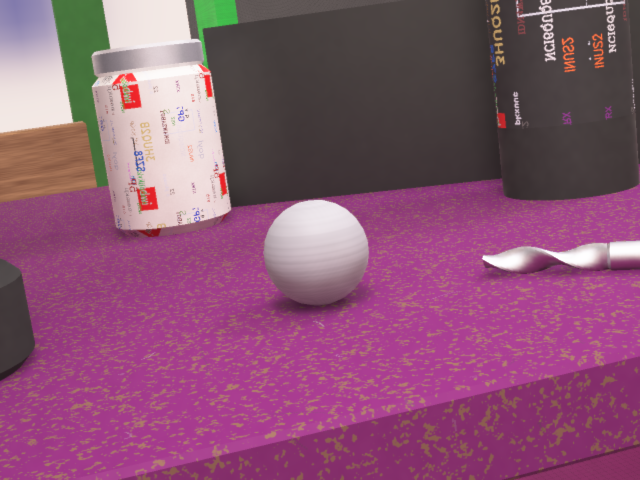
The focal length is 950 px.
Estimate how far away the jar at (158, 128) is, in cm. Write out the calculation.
Real span: about 11.0 cm
Edge pixels: (146, 44), (174, 233)
Span in the image = sqrt((174 - 146)^2 + (233 - 44)^2) = 191 px
Depth = focal length * real span / span in the image = 950 * 11.0 / 191 = 54.7 cm
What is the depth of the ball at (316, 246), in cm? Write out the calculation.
Real span: about 3.8 cm
Edge pixels: (316, 200), (316, 304)
Span in the image = 304 - 200 = 104 px
Depth = focal length * real span / span in the image = 950 * 3.8 / 104 = 34.7 cm
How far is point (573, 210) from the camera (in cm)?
47.8
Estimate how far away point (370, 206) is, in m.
0.572
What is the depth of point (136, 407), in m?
0.274
